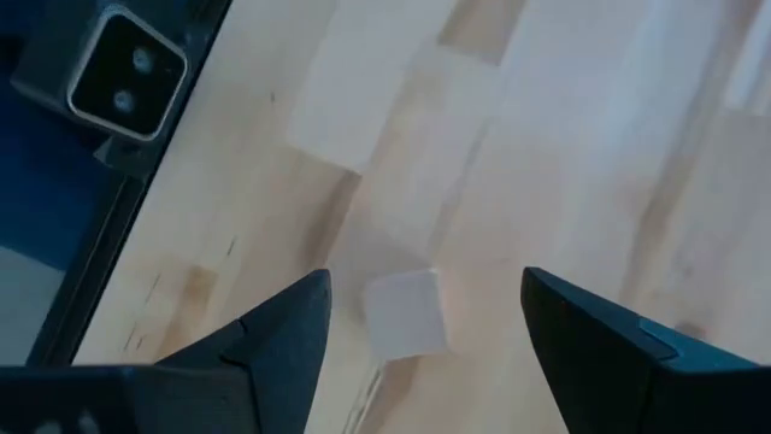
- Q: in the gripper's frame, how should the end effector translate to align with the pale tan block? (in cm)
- Just 0.5 cm to the left and 4.6 cm down.
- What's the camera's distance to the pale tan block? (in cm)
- Estimated at 17.3 cm.
